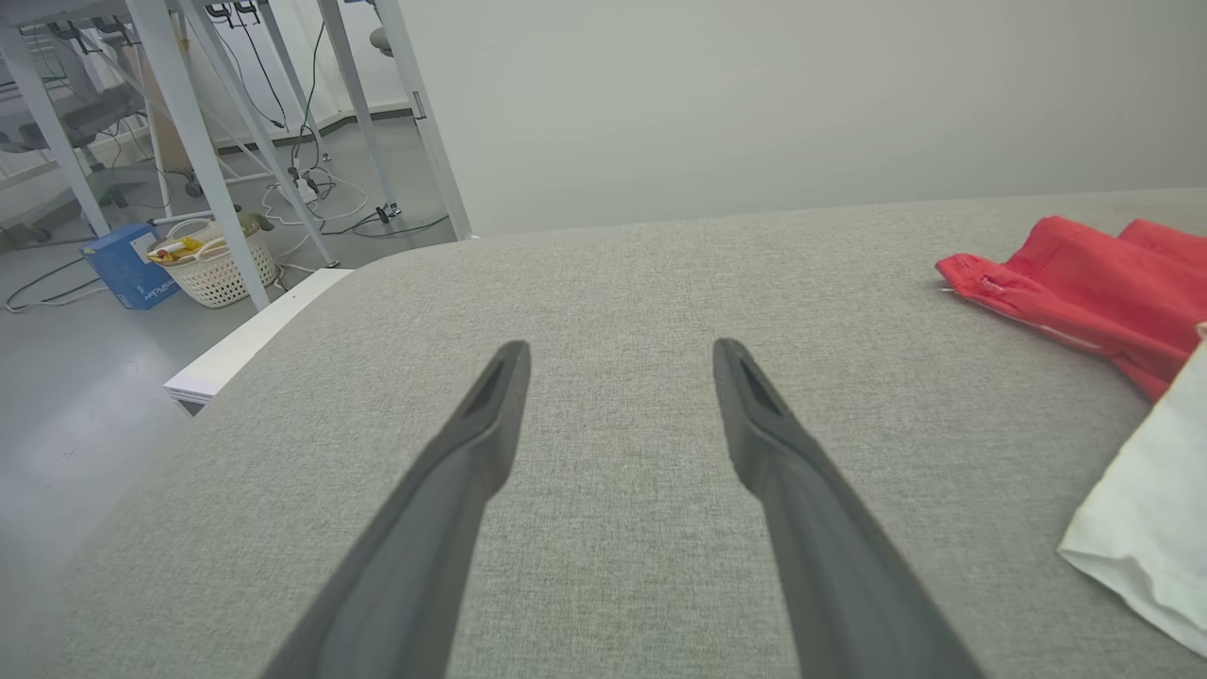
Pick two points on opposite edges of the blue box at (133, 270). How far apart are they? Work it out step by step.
Actual size ≈ 22.0 cm
Opposite edges: (114, 231), (152, 308)
Apparent size = √((152 - 114)² + (308 - 231)²) = 86 px
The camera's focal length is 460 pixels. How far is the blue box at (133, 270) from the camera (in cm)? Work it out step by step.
Distance = focal length · actual size / apparent size = 460 · 22.0 / 86 = 117.7 cm
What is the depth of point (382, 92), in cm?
275.7
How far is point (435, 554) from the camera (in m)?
0.06
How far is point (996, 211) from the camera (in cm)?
35.9
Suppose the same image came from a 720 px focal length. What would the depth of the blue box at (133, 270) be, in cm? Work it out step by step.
Distance = focal length · actual size / apparent size = 720 · 22.0 / 86 = 184.2 cm
